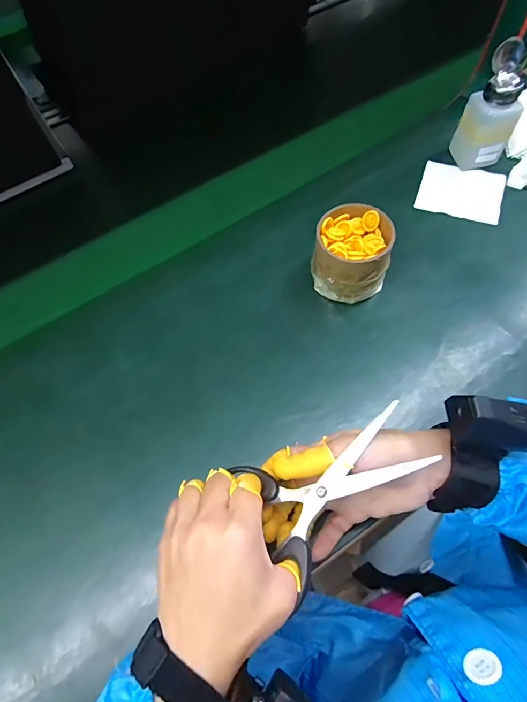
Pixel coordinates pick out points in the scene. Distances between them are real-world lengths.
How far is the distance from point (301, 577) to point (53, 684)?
23.6cm

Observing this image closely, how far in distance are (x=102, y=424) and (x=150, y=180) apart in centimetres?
58.0

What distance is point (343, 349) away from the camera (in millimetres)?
410

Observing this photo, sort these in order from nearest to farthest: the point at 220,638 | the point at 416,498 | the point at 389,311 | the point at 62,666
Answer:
the point at 220,638 → the point at 416,498 → the point at 62,666 → the point at 389,311

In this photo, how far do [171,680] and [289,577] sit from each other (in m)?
0.09

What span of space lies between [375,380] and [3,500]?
393mm

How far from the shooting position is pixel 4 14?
64.5 centimetres

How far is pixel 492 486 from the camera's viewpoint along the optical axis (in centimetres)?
26.1

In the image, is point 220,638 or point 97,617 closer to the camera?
point 220,638

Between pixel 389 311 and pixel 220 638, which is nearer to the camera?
pixel 220 638

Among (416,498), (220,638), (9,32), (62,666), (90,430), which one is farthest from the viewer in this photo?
(9,32)

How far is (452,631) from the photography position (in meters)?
0.24

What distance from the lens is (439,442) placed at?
0.27 metres

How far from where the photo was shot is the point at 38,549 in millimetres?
348

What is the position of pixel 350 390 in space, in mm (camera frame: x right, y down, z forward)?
(90, 41, 387)

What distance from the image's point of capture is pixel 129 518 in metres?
0.35

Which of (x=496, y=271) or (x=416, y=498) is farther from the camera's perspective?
(x=496, y=271)

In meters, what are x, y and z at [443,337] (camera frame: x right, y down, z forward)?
(0.198, -0.015, 0.410)

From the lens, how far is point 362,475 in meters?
0.25

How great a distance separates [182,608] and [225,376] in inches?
8.81

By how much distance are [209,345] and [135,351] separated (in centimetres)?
8.6

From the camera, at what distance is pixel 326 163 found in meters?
0.65

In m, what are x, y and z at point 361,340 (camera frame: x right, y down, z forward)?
(0.109, -0.012, 0.415)
